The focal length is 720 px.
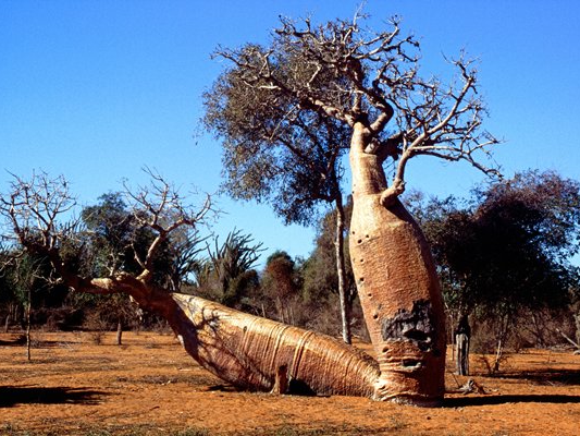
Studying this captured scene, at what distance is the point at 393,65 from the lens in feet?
38.4

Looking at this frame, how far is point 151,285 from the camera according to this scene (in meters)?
11.9

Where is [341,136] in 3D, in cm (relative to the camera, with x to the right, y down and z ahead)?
(110, -175, 1558)

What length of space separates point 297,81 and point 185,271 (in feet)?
46.3

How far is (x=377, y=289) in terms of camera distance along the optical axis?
977cm

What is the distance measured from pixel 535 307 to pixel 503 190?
2672 mm

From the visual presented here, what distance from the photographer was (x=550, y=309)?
51.7 ft

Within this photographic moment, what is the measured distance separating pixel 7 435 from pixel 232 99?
379 inches

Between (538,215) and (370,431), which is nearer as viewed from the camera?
(370,431)

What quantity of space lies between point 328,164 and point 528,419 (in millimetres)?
8066

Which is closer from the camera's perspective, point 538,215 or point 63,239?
point 63,239

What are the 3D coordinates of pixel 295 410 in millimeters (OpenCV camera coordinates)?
(69, 2404, 9047)

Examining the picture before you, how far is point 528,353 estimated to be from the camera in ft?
80.6

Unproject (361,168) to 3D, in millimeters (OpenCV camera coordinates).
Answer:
(1047, -722, 10513)

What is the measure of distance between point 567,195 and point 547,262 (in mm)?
1522

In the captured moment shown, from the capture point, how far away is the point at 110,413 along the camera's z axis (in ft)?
28.4

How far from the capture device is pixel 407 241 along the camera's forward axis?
32.0 ft

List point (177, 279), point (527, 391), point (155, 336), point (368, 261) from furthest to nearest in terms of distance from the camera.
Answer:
point (155, 336) > point (177, 279) > point (527, 391) > point (368, 261)

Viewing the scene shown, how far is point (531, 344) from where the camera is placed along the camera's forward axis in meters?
27.6

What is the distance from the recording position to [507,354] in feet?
72.9

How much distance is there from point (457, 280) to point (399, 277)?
694 centimetres

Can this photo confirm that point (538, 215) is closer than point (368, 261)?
No

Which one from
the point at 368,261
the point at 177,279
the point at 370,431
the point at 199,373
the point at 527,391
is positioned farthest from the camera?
the point at 177,279
